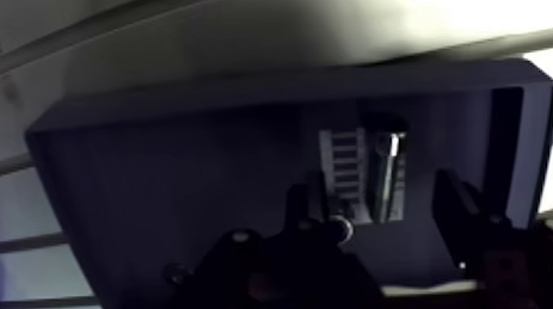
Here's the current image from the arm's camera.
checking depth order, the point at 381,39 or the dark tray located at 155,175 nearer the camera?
The point at 381,39, by the look of it.
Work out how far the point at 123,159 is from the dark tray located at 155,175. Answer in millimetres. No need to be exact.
I'd say 17 millimeters.
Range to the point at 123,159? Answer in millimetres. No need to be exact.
Close to 198 millimeters.
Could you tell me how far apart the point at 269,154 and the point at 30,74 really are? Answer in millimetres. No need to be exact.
Around 115 millimeters, point to point.
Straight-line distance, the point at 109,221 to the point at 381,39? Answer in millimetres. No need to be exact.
My estimate is 150 millimeters.
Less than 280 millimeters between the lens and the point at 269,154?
yes
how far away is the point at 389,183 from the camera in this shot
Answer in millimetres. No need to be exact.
That's 185 millimeters.
